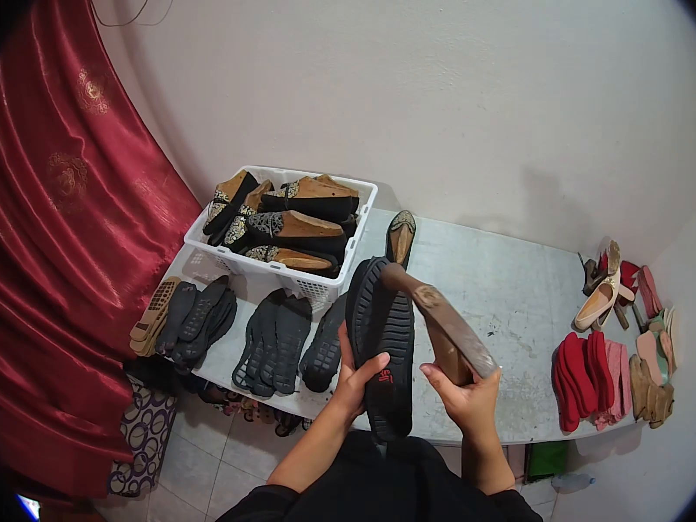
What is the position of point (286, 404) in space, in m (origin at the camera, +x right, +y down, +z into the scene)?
(-0.143, 0.329, 0.540)

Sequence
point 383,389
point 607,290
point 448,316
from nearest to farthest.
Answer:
point 448,316 < point 383,389 < point 607,290

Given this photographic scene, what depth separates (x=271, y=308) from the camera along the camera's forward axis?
0.651 m

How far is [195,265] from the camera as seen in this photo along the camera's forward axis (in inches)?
30.12

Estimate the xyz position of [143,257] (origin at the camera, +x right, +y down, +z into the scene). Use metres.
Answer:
(-0.730, -0.011, 0.747)

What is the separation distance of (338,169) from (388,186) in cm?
16.7

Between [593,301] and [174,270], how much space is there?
1.386 meters

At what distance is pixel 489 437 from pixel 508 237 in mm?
785

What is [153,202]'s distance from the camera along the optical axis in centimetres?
76.9

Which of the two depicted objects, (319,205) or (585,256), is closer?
(319,205)

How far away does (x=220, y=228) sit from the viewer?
637 millimetres

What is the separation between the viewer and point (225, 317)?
655 mm

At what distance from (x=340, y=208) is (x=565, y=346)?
72.8 cm

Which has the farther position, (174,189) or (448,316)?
(174,189)

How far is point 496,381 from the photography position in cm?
21.7

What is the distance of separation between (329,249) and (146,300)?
71.7cm

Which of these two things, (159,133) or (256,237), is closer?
(256,237)

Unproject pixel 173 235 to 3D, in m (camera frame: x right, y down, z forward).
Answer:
(-0.662, -0.093, 0.858)

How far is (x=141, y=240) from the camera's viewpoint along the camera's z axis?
0.733 meters

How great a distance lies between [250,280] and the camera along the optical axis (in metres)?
0.733

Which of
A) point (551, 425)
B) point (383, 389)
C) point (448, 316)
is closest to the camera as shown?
point (448, 316)

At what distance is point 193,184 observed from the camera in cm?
94.1

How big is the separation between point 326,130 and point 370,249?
0.381m
